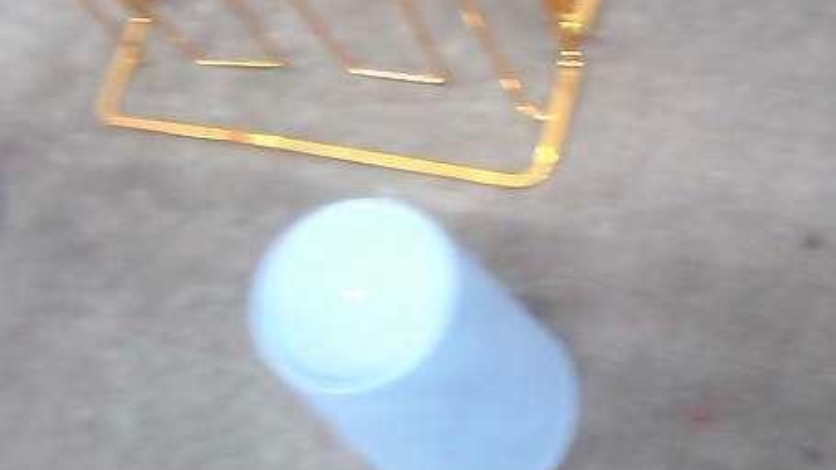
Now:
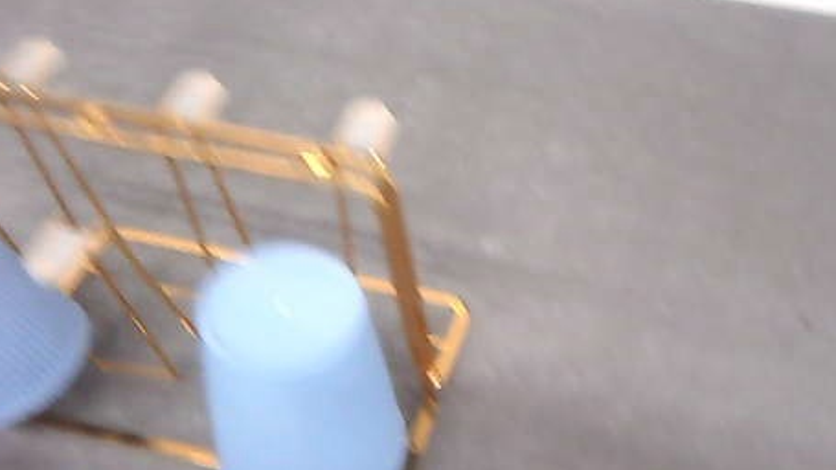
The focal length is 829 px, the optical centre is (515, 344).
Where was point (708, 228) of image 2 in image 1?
out of view
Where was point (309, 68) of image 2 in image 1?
out of view
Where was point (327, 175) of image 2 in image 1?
out of view
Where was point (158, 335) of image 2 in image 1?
[262, 23]
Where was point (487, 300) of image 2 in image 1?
out of view
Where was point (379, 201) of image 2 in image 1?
out of view
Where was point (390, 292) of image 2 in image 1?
out of view
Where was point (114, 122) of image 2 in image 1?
out of view
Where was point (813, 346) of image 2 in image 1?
out of view
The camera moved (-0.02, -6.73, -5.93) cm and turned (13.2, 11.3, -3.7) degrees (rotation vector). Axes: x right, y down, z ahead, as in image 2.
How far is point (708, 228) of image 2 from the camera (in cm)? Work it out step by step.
In image 1: out of view, so can't triangulate
Depth ~ 49.7 cm
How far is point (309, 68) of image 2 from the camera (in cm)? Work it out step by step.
In image 1: out of view, so can't triangulate
Depth ~ 58.2 cm
